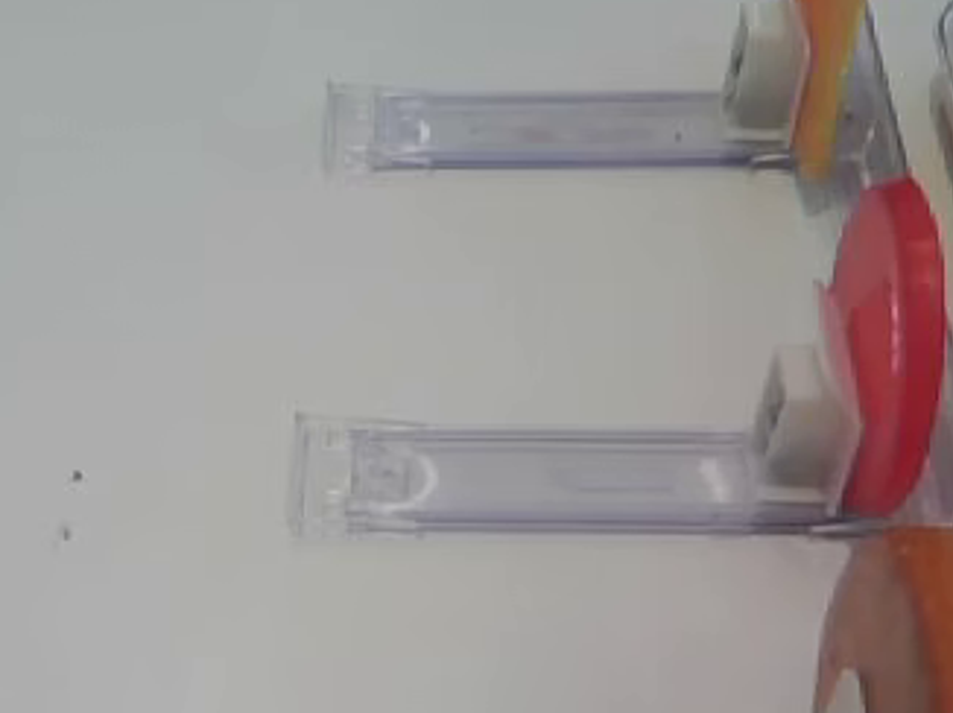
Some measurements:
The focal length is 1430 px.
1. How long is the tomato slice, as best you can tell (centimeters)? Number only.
8.0
